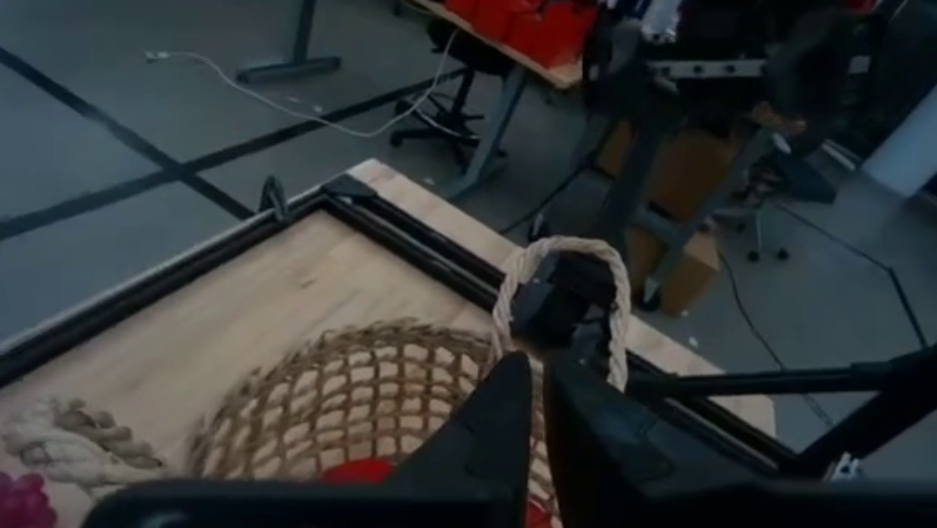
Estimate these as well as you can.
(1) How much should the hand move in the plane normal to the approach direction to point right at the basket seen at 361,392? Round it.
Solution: left 0.12 m; down 0.17 m
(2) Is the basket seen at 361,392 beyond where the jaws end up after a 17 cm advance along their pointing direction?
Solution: yep
